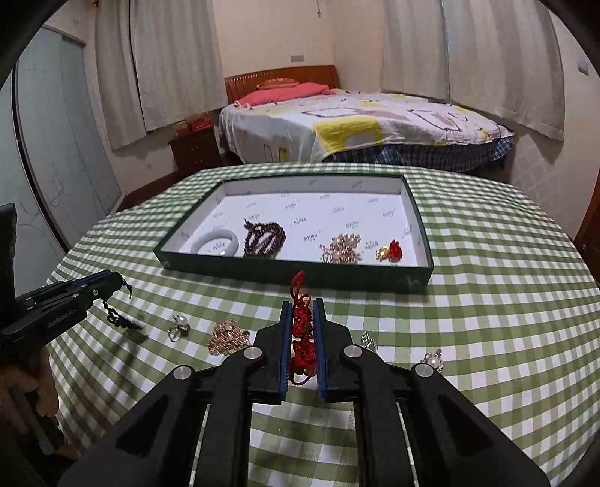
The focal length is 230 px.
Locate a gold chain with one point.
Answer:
[342, 247]

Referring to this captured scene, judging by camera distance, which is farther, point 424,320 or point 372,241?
point 372,241

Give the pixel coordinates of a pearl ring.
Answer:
(179, 325)

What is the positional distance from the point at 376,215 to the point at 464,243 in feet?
0.428

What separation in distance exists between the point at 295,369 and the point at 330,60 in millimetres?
3225

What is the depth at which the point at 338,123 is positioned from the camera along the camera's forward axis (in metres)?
0.558

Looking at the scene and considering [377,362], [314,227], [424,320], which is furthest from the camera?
[314,227]

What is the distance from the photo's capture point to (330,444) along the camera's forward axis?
0.117m

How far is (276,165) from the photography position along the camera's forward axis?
579mm

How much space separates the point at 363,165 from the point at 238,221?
337 millimetres

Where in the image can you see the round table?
(506, 300)

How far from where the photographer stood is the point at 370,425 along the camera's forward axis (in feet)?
0.140

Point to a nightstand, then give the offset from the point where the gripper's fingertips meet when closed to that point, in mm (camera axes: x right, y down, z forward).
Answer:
(195, 150), offset (-1024, -997, 1747)

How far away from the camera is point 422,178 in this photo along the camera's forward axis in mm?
431

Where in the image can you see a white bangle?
[216,243]

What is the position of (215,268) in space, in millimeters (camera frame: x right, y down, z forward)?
(-98, 19, 247)

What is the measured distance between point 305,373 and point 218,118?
8.513 ft

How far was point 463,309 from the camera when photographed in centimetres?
17.9

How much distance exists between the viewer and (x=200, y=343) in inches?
7.57

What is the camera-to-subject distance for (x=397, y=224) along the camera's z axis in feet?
0.951

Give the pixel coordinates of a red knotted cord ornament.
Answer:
[301, 333]

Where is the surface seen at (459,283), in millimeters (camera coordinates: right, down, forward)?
(168, 34, 204)

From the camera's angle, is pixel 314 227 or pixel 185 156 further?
pixel 185 156
